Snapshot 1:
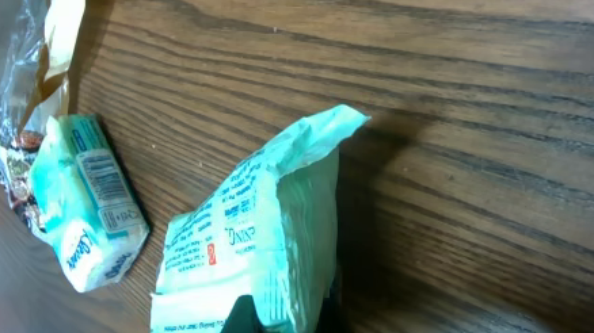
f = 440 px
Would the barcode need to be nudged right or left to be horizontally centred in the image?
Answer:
Right
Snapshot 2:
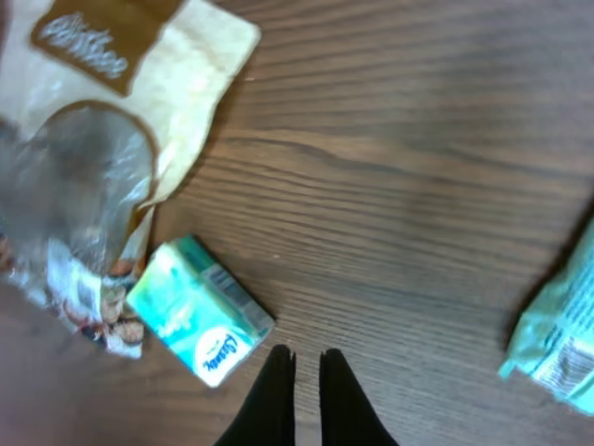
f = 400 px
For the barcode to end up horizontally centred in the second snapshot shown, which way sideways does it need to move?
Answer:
Left
